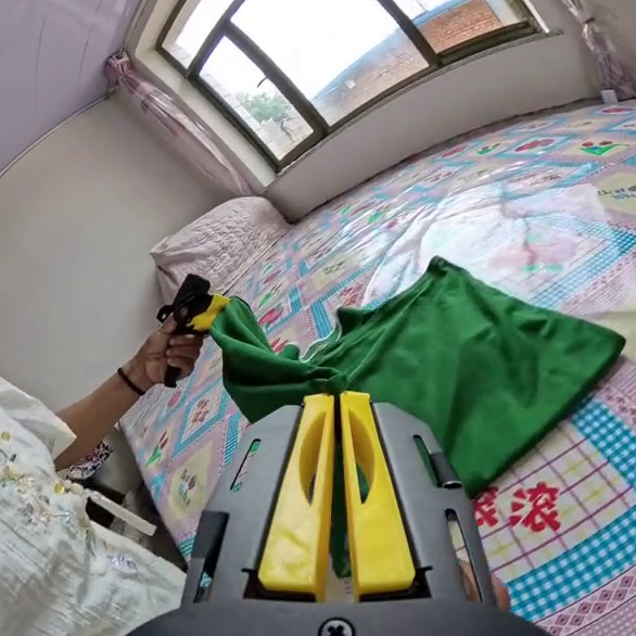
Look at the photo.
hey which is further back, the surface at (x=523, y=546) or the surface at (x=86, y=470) the surface at (x=86, y=470)
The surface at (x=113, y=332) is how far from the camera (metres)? approx. 2.06 m
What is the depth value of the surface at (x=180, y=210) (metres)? approx. 2.44 m
